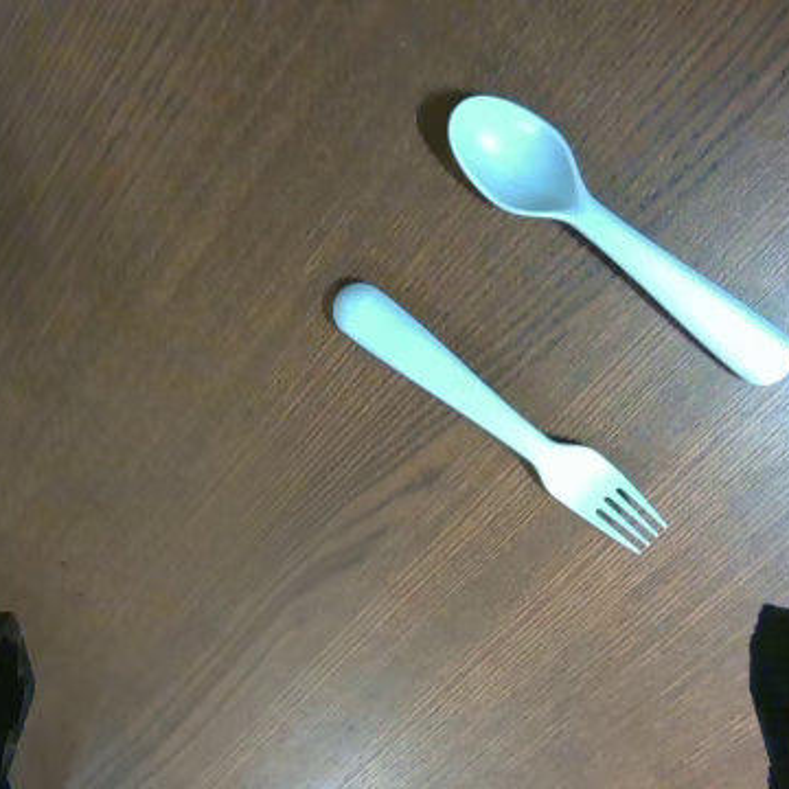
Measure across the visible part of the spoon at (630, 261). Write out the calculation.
True span: about 15.9 cm
Opposite edges: (458, 106), (767, 385)
Span in pixels = sqrt((767 - 458)^2 + (385 - 106)^2) = 416 px
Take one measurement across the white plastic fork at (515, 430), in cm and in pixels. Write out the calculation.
True span: about 16.9 cm
Opposite edges: (335, 296), (657, 535)
Span in pixels = sqrt((657 - 335)^2 + (535 - 296)^2) = 401 px
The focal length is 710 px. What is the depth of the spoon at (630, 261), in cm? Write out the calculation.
Depth = focal length * true span / span in pixels = 710 * 15.9 / 416 = 27.1 cm
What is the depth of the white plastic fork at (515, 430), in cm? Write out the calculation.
Depth = focal length * true span / span in pixels = 710 * 16.9 / 401 = 29.9 cm
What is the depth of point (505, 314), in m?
0.284
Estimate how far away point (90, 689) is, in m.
0.355
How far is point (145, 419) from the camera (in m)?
0.313
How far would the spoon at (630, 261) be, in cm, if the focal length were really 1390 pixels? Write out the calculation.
Depth = focal length * true span / span in pixels = 1390 * 15.9 / 416 = 53.1 cm
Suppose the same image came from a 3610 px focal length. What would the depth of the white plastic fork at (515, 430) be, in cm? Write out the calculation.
Depth = focal length * true span / span in pixels = 3610 * 16.9 / 401 = 152.1 cm
